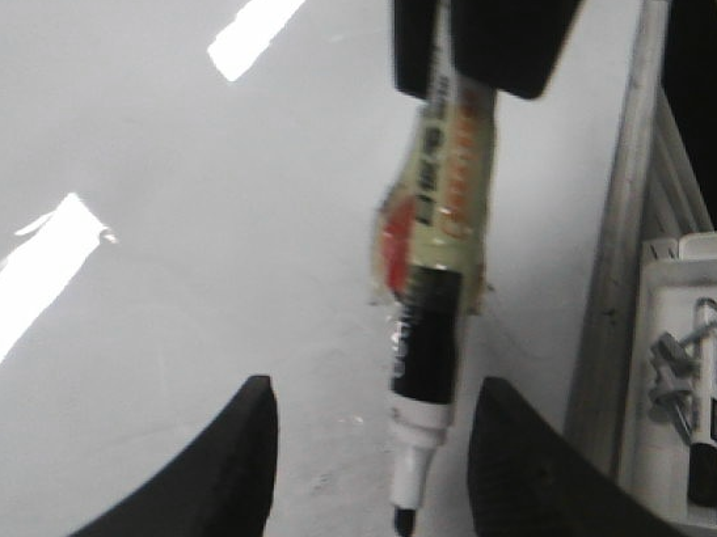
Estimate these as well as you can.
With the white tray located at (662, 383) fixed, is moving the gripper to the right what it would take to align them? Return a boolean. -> true
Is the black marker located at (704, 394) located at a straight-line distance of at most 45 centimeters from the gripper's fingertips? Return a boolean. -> true
